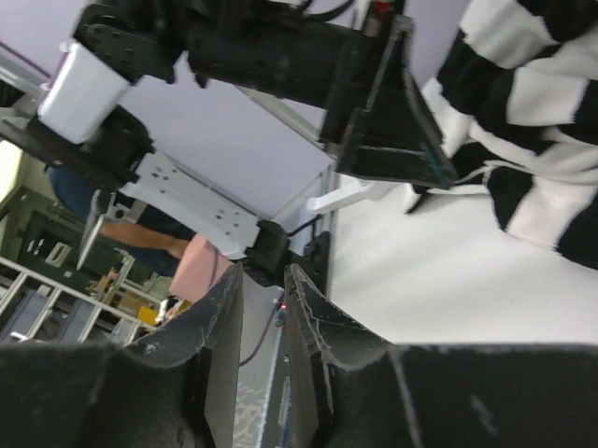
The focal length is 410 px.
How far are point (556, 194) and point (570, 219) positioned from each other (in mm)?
34

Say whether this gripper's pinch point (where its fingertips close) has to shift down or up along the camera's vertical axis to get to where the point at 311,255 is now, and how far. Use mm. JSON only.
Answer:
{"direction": "down", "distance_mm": 38}

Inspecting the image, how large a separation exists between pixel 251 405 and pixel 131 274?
4162 millimetres

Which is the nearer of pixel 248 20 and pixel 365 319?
pixel 248 20

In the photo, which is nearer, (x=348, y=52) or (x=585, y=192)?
(x=348, y=52)

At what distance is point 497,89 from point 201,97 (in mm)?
578

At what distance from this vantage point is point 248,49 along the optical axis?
267 mm

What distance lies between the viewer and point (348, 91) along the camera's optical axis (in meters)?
0.262

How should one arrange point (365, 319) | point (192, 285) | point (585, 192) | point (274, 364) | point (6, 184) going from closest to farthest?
point (585, 192) → point (365, 319) → point (274, 364) → point (192, 285) → point (6, 184)

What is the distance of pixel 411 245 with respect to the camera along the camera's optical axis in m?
0.530

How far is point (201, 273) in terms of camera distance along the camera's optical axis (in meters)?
1.034

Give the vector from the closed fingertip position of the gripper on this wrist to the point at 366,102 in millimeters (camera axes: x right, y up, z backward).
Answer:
(56, 95, -114)

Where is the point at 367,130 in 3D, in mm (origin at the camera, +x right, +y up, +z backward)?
(45, 62, -271)

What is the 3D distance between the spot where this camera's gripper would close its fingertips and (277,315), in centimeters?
59.9

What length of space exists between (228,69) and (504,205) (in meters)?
0.302

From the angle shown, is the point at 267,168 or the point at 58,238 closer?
the point at 267,168

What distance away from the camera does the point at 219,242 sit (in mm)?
582

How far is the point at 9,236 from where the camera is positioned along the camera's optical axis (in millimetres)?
4020

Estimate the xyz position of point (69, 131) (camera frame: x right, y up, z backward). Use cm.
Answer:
(-25.3, 10.2, -42.4)

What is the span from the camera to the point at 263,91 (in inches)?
11.36

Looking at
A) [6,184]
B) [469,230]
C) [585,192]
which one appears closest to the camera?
[585,192]

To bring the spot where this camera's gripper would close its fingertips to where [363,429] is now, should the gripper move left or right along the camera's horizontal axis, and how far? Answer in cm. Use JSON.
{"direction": "right", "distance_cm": 2.1}

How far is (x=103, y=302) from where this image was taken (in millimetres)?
4097

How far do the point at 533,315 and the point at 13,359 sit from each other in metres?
0.396

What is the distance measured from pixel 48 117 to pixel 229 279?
401 millimetres

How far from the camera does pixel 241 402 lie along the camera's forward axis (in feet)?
2.209

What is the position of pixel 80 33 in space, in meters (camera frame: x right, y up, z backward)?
(-0.164, 0.144, -0.289)
